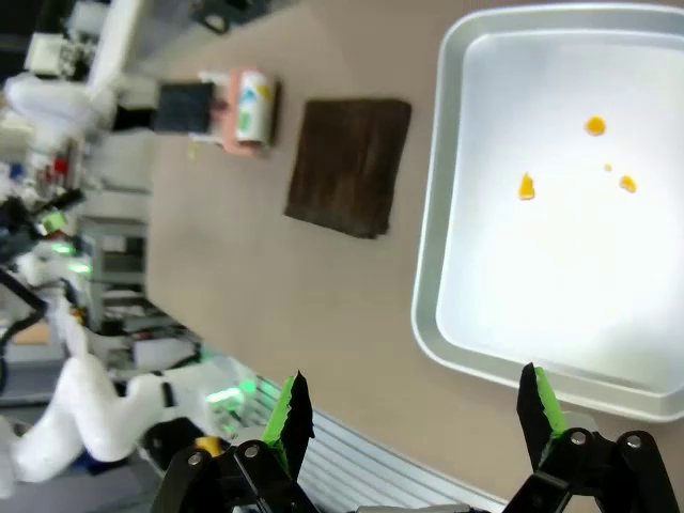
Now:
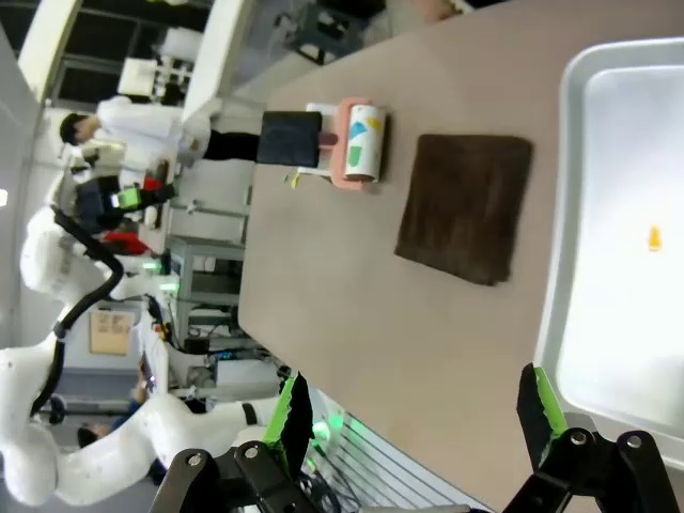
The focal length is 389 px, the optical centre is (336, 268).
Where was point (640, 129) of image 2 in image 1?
[515, 88]
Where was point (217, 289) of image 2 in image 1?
[127, 268]
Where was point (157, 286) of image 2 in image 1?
[71, 270]
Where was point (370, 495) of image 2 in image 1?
hidden
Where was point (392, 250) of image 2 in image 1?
[282, 211]
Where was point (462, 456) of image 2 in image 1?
[361, 403]
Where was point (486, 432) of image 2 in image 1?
[380, 378]
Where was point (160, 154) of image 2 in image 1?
[70, 133]
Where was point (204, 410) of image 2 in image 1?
[126, 393]
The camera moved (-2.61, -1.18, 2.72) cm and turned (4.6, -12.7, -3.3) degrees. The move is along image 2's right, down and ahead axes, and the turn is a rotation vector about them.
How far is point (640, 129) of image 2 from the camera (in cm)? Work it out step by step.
Same point in image 1: (515, 88)
Lens distortion: too large to triangulate
Depth ≈ 25.5 cm
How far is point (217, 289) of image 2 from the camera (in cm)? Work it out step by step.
Same point in image 1: (127, 268)
Lens distortion: too large to triangulate
Depth ≈ 221.3 cm
